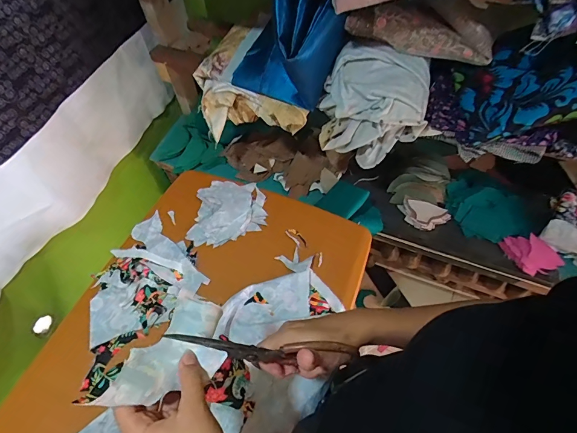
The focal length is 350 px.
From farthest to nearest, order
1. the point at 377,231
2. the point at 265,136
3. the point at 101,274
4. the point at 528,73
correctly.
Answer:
the point at 265,136 > the point at 377,231 > the point at 101,274 > the point at 528,73

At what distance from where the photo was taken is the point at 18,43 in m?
0.650

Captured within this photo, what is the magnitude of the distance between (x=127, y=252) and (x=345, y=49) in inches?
22.76

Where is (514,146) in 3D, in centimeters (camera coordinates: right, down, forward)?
(38.8, -12.0, 61.7)

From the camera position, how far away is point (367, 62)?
2.107ft

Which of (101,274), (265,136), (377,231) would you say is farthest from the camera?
(265,136)

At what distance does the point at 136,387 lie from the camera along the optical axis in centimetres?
27.7

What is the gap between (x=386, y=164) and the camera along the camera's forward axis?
92.6 centimetres

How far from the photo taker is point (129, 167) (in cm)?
109.1

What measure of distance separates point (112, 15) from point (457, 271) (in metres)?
1.082

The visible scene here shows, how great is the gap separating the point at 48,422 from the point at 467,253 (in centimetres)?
89.5

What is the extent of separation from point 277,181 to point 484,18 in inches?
21.55

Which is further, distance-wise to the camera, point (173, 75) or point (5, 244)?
point (173, 75)

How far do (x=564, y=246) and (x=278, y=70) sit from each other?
2.323 ft

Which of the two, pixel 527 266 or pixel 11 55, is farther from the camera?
pixel 527 266

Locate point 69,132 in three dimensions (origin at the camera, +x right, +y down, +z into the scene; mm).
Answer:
(-497, -191, 793)

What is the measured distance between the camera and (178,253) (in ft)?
2.335

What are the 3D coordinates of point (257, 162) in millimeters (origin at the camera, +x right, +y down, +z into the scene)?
(-85, -144, 943)

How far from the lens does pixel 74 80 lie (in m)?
0.785

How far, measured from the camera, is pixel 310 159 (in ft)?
3.184

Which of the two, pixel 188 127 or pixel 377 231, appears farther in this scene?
pixel 188 127

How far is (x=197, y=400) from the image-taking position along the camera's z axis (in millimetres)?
285

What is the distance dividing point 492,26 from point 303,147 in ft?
1.592
